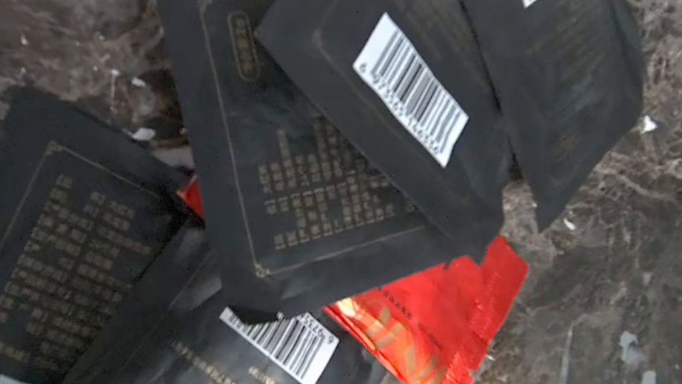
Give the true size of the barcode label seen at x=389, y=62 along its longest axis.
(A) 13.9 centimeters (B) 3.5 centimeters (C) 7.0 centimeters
B

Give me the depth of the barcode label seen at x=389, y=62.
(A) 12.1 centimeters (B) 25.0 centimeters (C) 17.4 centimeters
A

